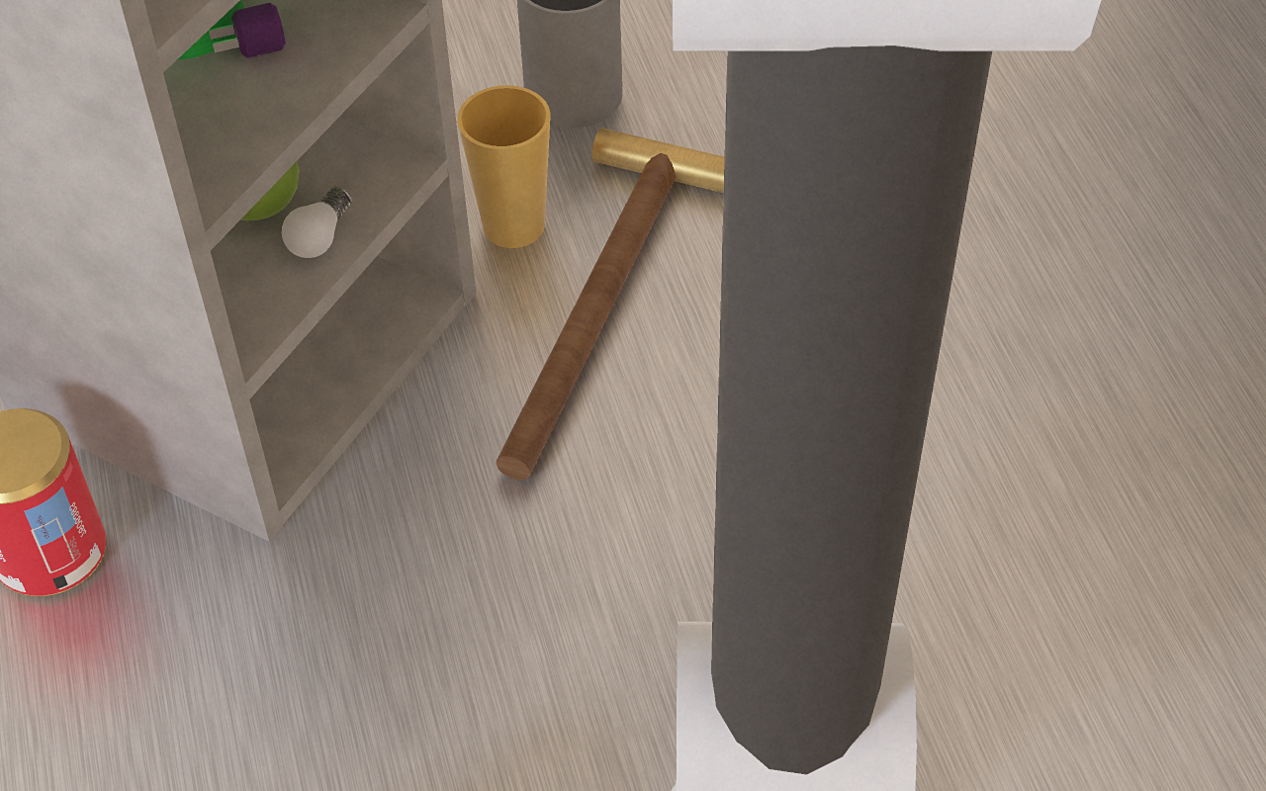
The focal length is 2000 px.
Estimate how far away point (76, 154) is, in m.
1.09
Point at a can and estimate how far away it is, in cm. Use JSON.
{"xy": [44, 507], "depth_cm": 123.0}
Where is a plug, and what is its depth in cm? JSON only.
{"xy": [252, 32], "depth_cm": 118.4}
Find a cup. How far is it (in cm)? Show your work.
Location: (510, 168)
Edges: (503, 85), (503, 246)
Size in pixels = 246 - 85 = 161 px
Real size ≈ 12.0 cm
Distance = focal length × real size / size in pixels = 2000 × 12.0 / 161 = 149.1 cm
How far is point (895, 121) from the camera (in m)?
0.61
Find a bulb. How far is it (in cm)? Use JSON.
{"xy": [315, 224], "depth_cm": 125.7}
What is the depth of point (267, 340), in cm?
123.6
